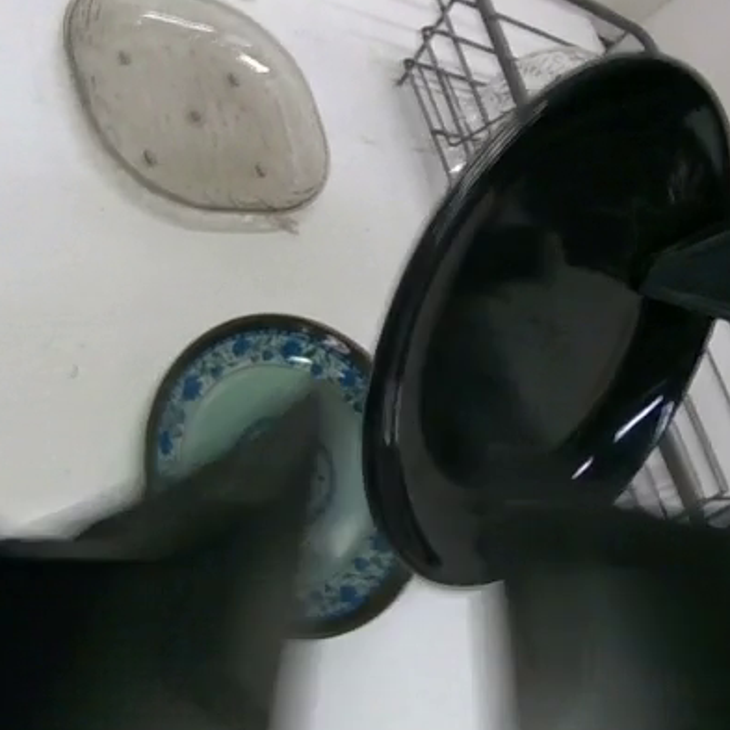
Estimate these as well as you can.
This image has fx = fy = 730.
Input: With pixel columns counted from the left edge, is the centre column minus the blue-and-white plate seen at (249, 366)'s column positive or negative?
Output: positive
Input: Suppose the planner mirrors the frame horizontally. Which side, right or left, holds the black plate seen at (530, 381)?
Output: left
Input: Which side of the black plate seen at (530, 381) do I nudge, left or right, so it ends up farther from the middle of the image?
Output: left
